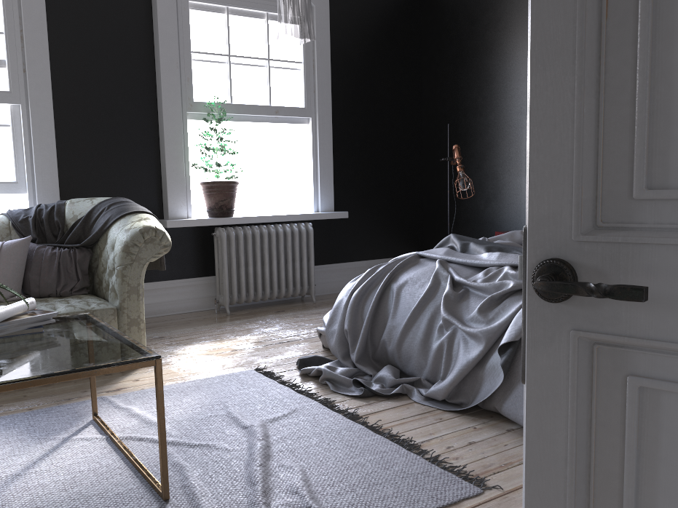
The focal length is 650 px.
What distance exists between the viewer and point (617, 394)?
3.64ft

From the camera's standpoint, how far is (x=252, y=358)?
448 centimetres

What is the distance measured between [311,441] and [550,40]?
2263 mm

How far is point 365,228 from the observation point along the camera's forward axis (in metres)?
7.40

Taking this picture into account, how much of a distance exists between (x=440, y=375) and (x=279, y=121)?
12.8 feet

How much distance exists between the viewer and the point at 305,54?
263 inches

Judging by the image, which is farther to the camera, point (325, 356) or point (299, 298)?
point (299, 298)

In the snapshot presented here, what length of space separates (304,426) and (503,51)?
16.3 ft

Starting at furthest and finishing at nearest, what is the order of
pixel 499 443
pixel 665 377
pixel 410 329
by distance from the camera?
1. pixel 410 329
2. pixel 499 443
3. pixel 665 377

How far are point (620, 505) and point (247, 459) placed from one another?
191cm

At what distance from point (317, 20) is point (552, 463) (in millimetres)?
6208

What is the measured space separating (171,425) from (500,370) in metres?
1.65

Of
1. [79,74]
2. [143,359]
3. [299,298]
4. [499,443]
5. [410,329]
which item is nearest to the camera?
[143,359]

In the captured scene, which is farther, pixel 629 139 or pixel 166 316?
pixel 166 316

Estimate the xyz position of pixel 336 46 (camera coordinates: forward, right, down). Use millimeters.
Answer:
(7005, -33, -2231)

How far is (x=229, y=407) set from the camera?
3414 millimetres

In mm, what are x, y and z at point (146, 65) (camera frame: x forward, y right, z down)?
(5878, -1749, -1711)

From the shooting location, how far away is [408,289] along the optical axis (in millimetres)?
3987

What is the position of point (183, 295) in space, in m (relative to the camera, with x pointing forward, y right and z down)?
(6.20, -1.50, 0.40)

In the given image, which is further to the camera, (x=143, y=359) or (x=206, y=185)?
(x=206, y=185)

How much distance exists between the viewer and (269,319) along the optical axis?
5791 mm

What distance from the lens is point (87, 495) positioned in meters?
2.46

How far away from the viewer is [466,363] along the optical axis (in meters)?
3.30
